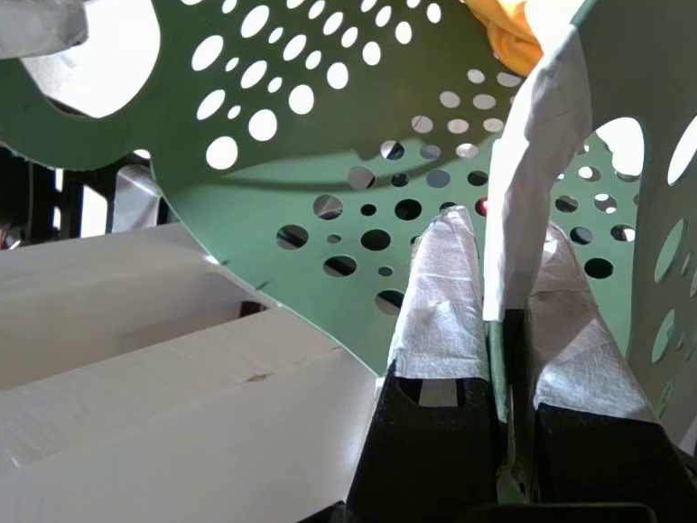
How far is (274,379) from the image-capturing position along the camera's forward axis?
27.7 cm

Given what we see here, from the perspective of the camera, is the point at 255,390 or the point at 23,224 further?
the point at 23,224

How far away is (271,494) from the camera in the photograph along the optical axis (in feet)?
1.007

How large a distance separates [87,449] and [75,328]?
11.4cm

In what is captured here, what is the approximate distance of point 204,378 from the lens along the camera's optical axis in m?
0.269

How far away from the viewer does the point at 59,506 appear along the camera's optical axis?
231mm

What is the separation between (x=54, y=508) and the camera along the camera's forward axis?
9.07 inches

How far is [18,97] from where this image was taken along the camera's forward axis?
0.635 feet

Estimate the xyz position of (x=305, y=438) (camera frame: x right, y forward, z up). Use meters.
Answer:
(-0.020, 0.307, -0.090)

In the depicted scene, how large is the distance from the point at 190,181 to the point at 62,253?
138 mm

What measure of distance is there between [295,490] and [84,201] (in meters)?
0.368

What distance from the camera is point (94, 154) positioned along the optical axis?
21.5 cm

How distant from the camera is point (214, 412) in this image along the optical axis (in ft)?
0.861

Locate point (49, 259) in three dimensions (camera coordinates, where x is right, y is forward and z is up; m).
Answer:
(-0.158, 0.340, 0.001)

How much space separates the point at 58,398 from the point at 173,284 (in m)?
0.116
